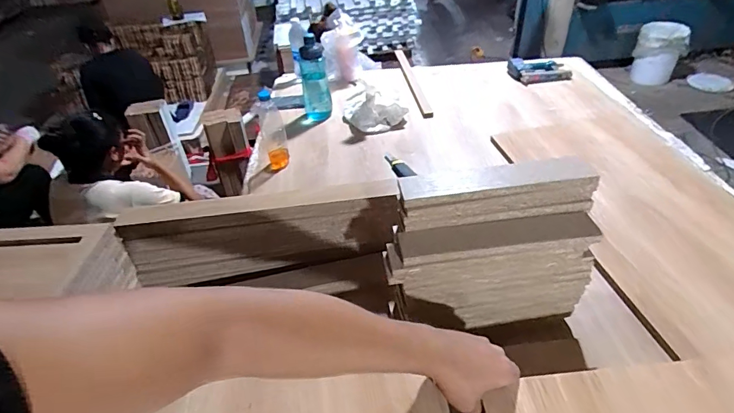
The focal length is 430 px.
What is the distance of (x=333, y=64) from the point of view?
1731 millimetres

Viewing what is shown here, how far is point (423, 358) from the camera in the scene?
1.542 ft

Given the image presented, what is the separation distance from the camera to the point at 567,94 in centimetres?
156.2

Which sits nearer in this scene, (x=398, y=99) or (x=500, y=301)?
(x=500, y=301)

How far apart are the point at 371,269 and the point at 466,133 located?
0.709 m

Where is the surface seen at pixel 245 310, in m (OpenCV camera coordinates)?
(-0.106, 0.091, 0.378)

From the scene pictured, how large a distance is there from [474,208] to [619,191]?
57.8cm

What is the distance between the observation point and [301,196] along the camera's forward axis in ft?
2.683

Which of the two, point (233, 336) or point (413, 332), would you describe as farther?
point (413, 332)

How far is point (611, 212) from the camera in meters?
0.972

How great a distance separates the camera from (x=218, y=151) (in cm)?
241.6

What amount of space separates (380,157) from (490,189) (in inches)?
25.33

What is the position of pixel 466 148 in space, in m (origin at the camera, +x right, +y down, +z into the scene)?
(0.311, -0.181, 1.351)

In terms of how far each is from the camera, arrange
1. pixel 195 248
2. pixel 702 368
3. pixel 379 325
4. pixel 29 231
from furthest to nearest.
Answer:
pixel 29 231 → pixel 195 248 → pixel 702 368 → pixel 379 325

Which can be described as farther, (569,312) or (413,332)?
(569,312)

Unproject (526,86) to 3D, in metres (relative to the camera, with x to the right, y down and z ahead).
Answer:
(0.602, -0.452, 1.628)

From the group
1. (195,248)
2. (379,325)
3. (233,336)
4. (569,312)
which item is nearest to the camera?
(233,336)

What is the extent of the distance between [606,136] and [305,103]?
37.98 inches

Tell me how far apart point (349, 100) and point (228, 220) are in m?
0.811

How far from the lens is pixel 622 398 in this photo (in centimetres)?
55.2

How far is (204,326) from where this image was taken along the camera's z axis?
1.144 ft

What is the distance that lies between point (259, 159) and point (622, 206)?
0.942m

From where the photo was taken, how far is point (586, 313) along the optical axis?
0.778 metres
